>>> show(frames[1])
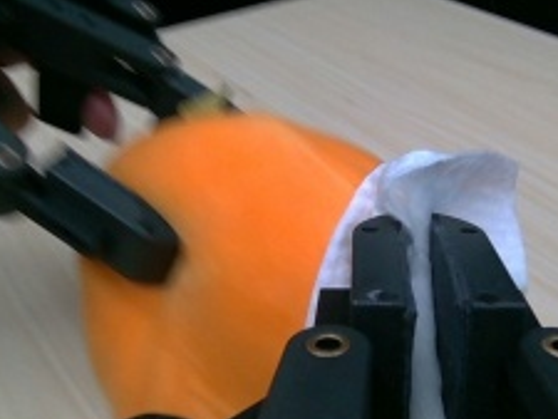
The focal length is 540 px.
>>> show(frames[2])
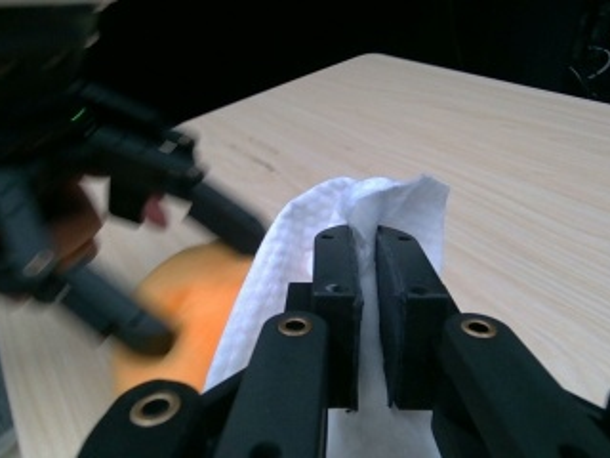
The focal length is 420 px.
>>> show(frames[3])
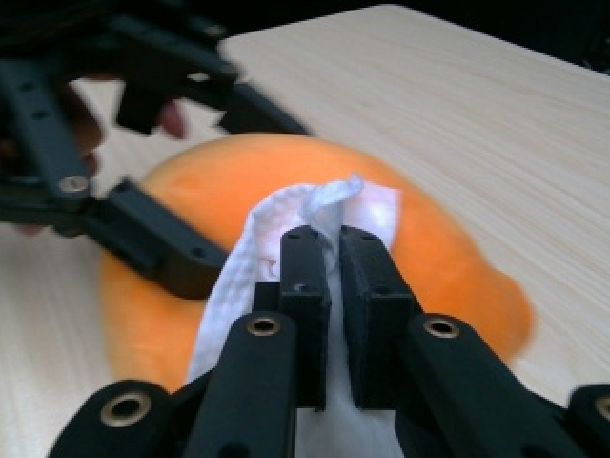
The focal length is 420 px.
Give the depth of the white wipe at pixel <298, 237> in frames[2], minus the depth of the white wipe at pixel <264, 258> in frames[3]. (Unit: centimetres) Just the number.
2.3
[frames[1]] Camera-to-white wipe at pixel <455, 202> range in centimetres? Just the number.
12.1
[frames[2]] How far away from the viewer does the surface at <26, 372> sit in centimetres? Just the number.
26.9
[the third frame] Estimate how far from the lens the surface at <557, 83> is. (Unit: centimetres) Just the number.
43.2
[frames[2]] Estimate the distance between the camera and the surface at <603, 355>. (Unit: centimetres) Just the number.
22.0
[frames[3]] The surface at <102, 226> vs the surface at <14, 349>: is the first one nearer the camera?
Yes
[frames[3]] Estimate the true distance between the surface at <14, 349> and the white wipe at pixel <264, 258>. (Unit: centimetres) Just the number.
16.1
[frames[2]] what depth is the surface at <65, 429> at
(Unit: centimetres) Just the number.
23.3
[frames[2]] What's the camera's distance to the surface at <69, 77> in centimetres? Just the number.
18.0
